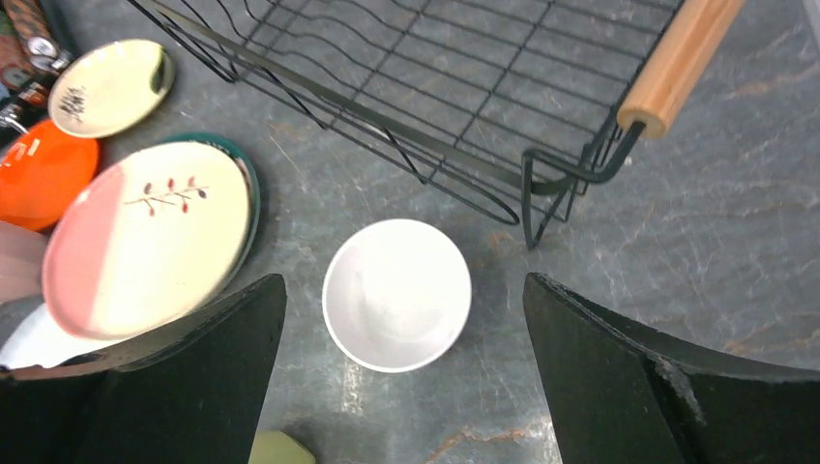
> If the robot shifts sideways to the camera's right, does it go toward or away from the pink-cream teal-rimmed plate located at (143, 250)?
Away from
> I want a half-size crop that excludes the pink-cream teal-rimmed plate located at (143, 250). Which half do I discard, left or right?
Left
